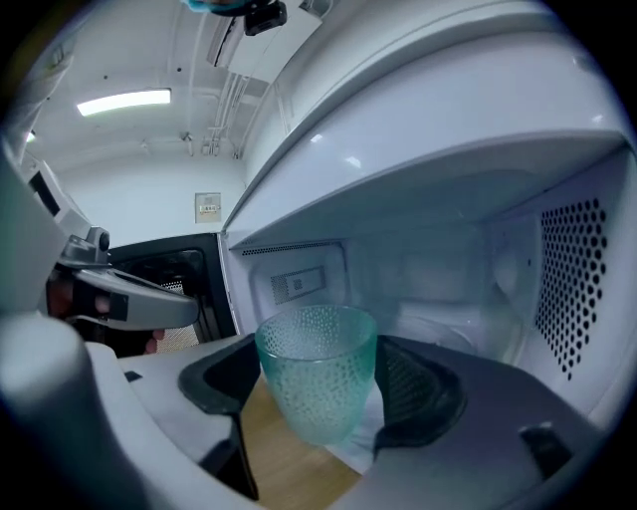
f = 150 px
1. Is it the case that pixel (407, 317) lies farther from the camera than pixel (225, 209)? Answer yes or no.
no
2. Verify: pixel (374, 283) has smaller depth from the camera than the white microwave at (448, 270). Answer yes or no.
no
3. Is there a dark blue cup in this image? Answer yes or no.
no
